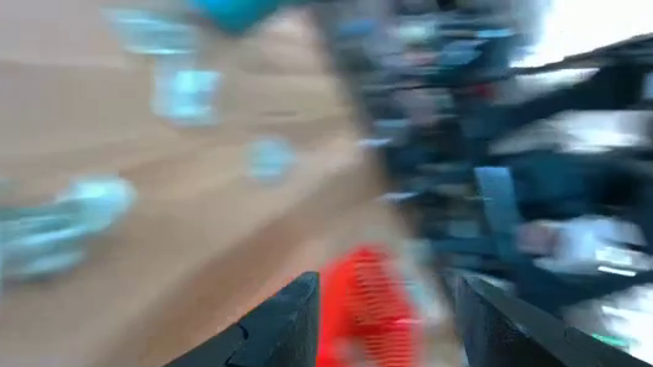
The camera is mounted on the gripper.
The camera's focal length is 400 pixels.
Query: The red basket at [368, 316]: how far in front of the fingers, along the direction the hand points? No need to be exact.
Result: 0.26 metres
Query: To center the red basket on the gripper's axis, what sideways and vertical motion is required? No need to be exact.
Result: Left: 0.00 metres and down: 0.17 metres
